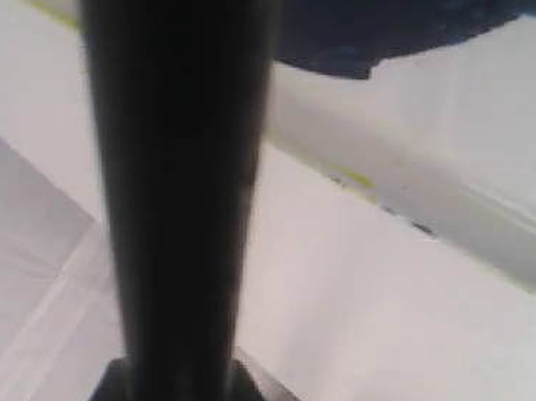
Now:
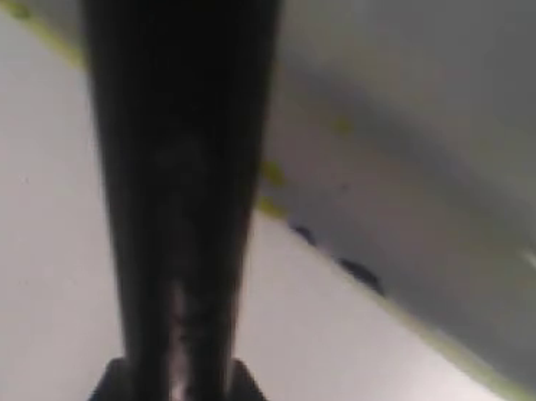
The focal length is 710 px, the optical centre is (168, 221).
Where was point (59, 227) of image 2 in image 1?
[266, 197]
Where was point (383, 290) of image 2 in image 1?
[436, 237]
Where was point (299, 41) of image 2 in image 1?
[367, 123]
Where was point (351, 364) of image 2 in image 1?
[457, 272]
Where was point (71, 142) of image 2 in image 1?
[265, 154]
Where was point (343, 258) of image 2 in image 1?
[411, 223]
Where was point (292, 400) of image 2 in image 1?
[434, 297]
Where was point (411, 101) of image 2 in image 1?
[425, 149]
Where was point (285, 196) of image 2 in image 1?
[376, 193]
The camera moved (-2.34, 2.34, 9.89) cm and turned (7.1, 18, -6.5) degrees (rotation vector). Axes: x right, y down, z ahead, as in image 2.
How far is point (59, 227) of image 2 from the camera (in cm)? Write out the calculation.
In image 1: (266, 197)
Lens distortion: small
With the camera's turn undone = (266, 197) rotated by (-7.1, -18, 6.5) degrees = (38, 284)
Shift in y = 284 - 227 = 57 px
Pixels from centre = 284 - 221 = 63 px
Depth = (focal length * move down - pixels from centre * move ahead) / shift = (710 * 2.34 - 63 * 9.89) / 57 = (1661.4 - 623.07) / 57 = 1038.33 / 57 = 18.2 cm
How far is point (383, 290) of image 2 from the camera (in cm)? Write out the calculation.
In image 1: (436, 237)
Lens distortion: small
With the camera's turn undone = (436, 237) rotated by (-7.1, -18, 6.5) degrees = (195, 339)
Shift in x = 195 - 383 = -188 px
Pixels from centre = 195 - 168 = 27 px
Depth = (focal length * move right - pixels from centre * move ahead) / shift = (710 * (-2.34) - 27 * 9.89) / (-188) = (-1661.4 - 267.03) / (-188) = -1928.43 / (-188) = 10.3 cm
